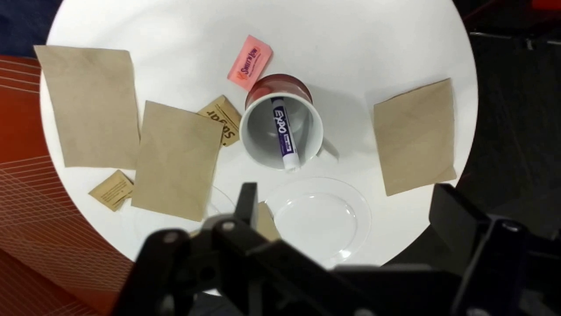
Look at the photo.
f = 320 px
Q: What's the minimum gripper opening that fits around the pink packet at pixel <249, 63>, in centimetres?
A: Roughly 3.5 centimetres.
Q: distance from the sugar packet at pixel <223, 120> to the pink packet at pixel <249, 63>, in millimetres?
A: 85 millimetres
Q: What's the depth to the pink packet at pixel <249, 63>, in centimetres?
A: I'd say 39.7 centimetres.
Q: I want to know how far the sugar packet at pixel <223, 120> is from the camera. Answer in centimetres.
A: Looks like 43.4 centimetres.
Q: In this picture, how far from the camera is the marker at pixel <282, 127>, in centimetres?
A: I'd estimate 37.3 centimetres.
